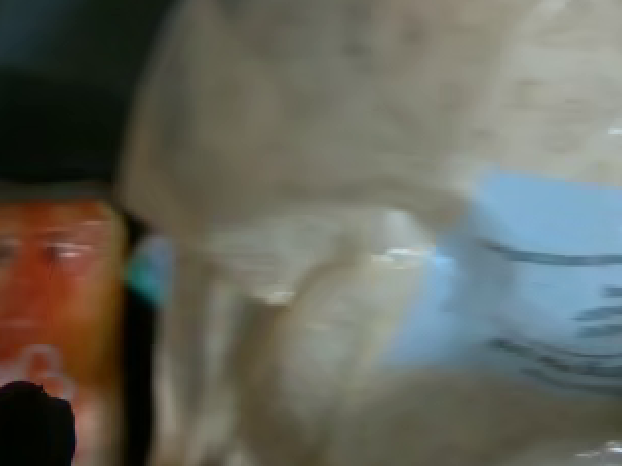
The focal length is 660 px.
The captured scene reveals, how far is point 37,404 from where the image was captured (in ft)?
0.323

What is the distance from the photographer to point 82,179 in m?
0.147

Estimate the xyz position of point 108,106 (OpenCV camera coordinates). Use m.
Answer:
(-0.044, -0.028, 0.146)

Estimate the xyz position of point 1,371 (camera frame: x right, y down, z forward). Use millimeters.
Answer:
(-57, 25, 129)

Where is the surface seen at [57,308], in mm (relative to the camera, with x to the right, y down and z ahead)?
(-47, 14, 129)

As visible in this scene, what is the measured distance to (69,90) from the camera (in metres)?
0.144

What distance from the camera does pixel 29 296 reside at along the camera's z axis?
12.8 centimetres

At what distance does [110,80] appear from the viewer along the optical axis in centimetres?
14.4

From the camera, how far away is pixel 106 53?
0.143 m

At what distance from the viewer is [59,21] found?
0.456 feet

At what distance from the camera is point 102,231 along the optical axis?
5.13 inches

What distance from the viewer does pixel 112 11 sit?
0.140 meters
